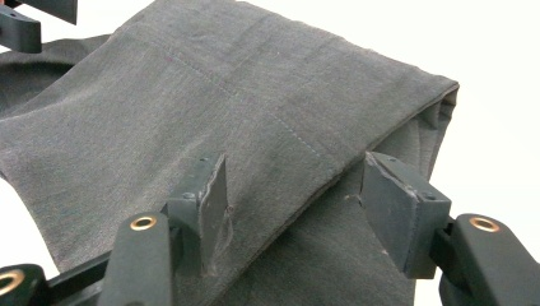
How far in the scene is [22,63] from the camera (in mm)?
228

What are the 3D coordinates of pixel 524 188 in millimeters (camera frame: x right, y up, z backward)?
(137, -19, -148)

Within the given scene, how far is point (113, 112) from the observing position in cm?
17.8

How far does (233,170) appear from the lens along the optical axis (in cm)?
12.8

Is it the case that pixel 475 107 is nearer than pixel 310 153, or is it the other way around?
pixel 310 153

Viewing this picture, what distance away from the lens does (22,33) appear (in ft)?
0.577

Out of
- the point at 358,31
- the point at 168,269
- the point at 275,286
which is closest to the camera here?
the point at 168,269

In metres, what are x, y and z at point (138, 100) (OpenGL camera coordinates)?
(-0.085, 0.034, -0.179)

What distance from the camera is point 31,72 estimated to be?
226mm

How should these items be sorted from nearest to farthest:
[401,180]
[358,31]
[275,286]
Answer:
[401,180] → [275,286] → [358,31]

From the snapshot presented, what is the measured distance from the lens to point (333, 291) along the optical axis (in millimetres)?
97

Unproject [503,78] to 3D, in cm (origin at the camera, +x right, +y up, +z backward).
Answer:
(16.4, 5.2, -19.3)

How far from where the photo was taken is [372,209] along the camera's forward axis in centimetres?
8.7

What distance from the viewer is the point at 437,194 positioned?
6.7 centimetres

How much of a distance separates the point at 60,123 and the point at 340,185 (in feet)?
0.586

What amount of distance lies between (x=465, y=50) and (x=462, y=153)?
0.102 metres

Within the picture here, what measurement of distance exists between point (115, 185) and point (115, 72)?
0.302ft

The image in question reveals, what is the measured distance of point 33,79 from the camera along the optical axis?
0.223 m

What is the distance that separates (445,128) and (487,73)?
6.5 cm

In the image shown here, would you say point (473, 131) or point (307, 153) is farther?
point (473, 131)

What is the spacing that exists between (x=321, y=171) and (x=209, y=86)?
9.7cm

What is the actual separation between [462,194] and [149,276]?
0.533ft

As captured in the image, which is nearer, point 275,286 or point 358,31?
point 275,286
